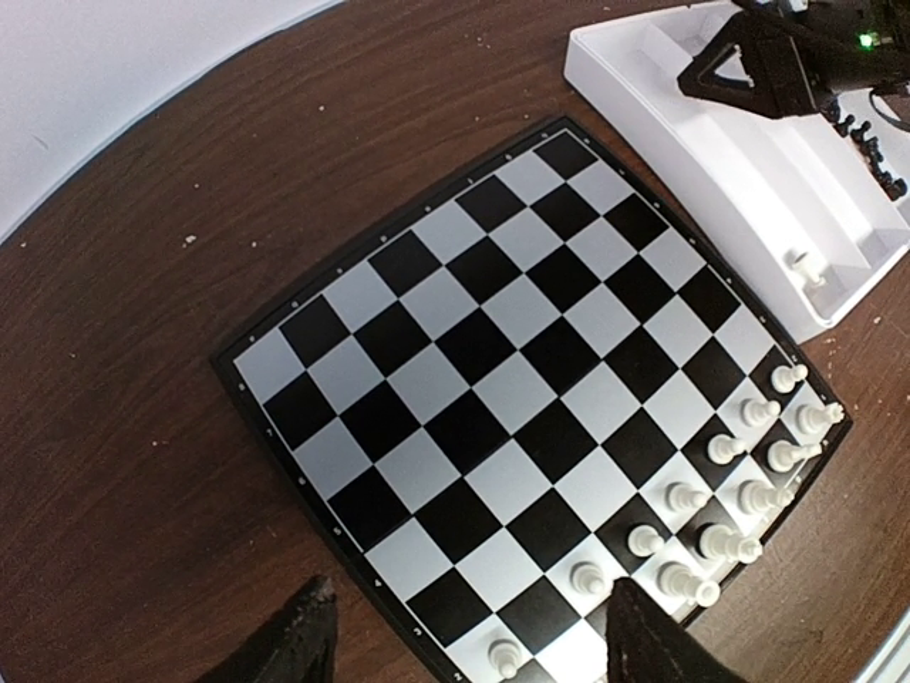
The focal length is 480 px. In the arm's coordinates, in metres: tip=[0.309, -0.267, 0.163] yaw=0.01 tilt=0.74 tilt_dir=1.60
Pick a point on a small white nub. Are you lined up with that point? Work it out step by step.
Small white nub: pixel (725, 447)
Spot straight below the gripper: (476, 550)
Error right in the image ≈ 0.130 m
Error up in the image ≈ 0.046 m
Image right, in the arm's axes = (cos(yaw), sin(yaw)) = (cos(0.01), sin(0.01)) = (1.000, 0.010)
Image up, in the arm's axes = (-sin(yaw), cos(yaw)) = (-0.010, 1.000)
Move = error right × image right + error up × image up = 0.130 × (1.000, 0.010) + 0.046 × (-0.010, 1.000) = (0.130, 0.047) m
Goal = tip + move = (0.309, -0.267) + (0.130, 0.047) = (0.439, -0.220) m
Length of the move = √(0.130² + 0.047²) = 0.138 m
Lined up (within 0.02 m)? 0.138 ≥ 0.02, so no
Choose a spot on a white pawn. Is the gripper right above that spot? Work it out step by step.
White pawn: pixel (677, 582)
Spot straight below the gripper: (476, 550)
Error right in the image ≈ 0.101 m
Error up in the image ≈ -0.022 m
Image right, in the arm's axes = (cos(yaw), sin(yaw)) = (cos(0.01), sin(0.01)) = (1.000, 0.010)
Image up, in the arm's axes = (-sin(yaw), cos(yaw)) = (-0.010, 1.000)
Move = error right × image right + error up × image up = 0.101 × (1.000, 0.010) + (-0.022) × (-0.010, 1.000) = (0.101, -0.021) m
Goal = tip + move = (0.309, -0.267) + (0.101, -0.021) = (0.410, -0.288) m
Length of the move = √(0.101² + (-0.021)²) = 0.103 m
Lined up (within 0.02 m)? 0.103 ≥ 0.02, so no
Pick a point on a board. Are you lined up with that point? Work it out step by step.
Board: pixel (481, 394)
Spot straight below the gripper: (476, 550)
Error right in the image ≈ 0.003 m
Error up in the image ≈ 0.078 m
Image right, in the arm's axes = (cos(yaw), sin(yaw)) = (cos(0.01), sin(0.01)) = (1.000, 0.010)
Image up, in the arm's axes = (-sin(yaw), cos(yaw)) = (-0.010, 1.000)
Move = error right × image right + error up × image up = 0.003 × (1.000, 0.010) + 0.078 × (-0.010, 1.000) = (0.002, 0.078) m
Goal = tip + move = (0.309, -0.267) + (0.002, 0.078) = (0.311, -0.189) m
Length of the move = √(0.002² + 0.078²) = 0.078 m
Lined up (within 0.02 m)? 0.078 ≥ 0.02, so no
